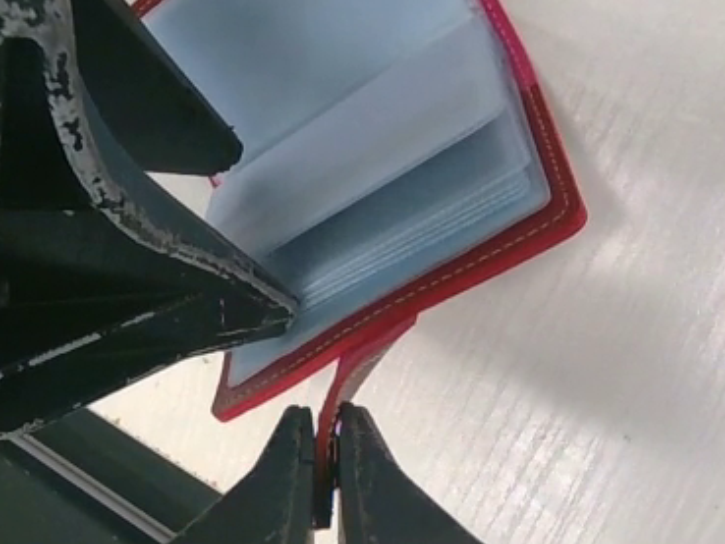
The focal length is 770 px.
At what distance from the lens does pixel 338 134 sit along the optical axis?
216 millimetres

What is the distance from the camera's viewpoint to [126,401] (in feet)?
0.889

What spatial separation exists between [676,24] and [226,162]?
0.405ft

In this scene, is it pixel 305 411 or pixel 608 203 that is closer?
pixel 305 411

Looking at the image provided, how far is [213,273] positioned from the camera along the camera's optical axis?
159 millimetres

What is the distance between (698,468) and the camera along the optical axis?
0.659 ft

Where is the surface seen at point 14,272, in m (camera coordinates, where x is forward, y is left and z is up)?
(0.135, 0.062, 0.000)

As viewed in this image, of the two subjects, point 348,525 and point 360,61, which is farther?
point 360,61

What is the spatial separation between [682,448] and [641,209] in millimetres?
64

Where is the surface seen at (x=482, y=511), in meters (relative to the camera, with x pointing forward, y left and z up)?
(0.224, -0.035, -0.071)

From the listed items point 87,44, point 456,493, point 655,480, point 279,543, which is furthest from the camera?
point 456,493

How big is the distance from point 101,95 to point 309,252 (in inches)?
2.52

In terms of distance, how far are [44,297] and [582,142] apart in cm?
14.1

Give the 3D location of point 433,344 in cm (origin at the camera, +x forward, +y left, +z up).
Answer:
(22.7, -2.1, -2.2)

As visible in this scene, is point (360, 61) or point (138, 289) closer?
point (138, 289)

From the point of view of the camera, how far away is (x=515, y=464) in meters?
0.219

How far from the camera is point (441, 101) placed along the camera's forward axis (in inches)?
7.90

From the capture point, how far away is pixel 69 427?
0.285 meters

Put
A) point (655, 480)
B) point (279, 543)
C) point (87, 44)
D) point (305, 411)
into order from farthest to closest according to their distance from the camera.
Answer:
point (655, 480)
point (87, 44)
point (305, 411)
point (279, 543)

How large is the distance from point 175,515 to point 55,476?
2.17 inches

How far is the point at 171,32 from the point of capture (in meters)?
0.244

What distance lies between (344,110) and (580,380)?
3.94 inches

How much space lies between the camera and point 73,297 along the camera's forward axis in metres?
0.147
